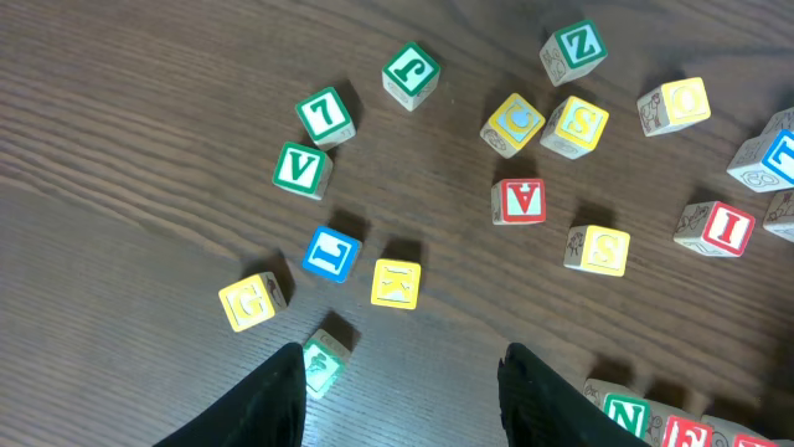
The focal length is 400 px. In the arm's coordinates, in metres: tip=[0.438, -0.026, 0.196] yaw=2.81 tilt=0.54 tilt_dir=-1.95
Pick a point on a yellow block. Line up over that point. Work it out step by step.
Yellow block: pixel (395, 283)
Where the gripper would land: (390, 298)
Offset right in the image ≈ 0.003 m
Offset up in the image ≈ 0.010 m
Image right, in the arm's axes = (cos(yaw), sin(yaw)) = (cos(2.81), sin(2.81)) = (-0.946, 0.326)
Image up, in the arm's axes = (-sin(yaw), cos(yaw)) = (-0.326, -0.946)
Move = offset right · image right + offset up · image up = 0.003 · (-0.946, 0.326) + 0.010 · (-0.326, -0.946) = (-0.006, -0.008) m
New position = tip + move = (0.438, -0.026) + (-0.006, -0.008) = (0.432, -0.034) m
Length of the move = √((-0.006)² + (-0.008)²) = 0.010 m
Lined up to begin with (within 0.02 m)? 0.010 < 0.02, so yes
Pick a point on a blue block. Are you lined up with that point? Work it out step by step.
Blue block: pixel (331, 253)
Where the gripper would land: (390, 298)
Offset right in the image ≈ -0.039 m
Offset up in the image ≈ 0.029 m
Image right, in the arm's axes = (cos(yaw), sin(yaw)) = (cos(2.81), sin(2.81)) = (-0.946, 0.326)
Image up, in the arm's axes = (-sin(yaw), cos(yaw)) = (-0.326, -0.946)
Move = offset right · image right + offset up · image up = -0.039 · (-0.946, 0.326) + 0.029 · (-0.326, -0.946) = (0.027, -0.040) m
New position = tip + move = (0.438, -0.026) + (0.027, -0.040) = (0.465, -0.066) m
Length of the move = √(0.027² + (-0.040)²) = 0.048 m
Lined up (within 0.02 m)? 0.048 ≥ 0.02, so no
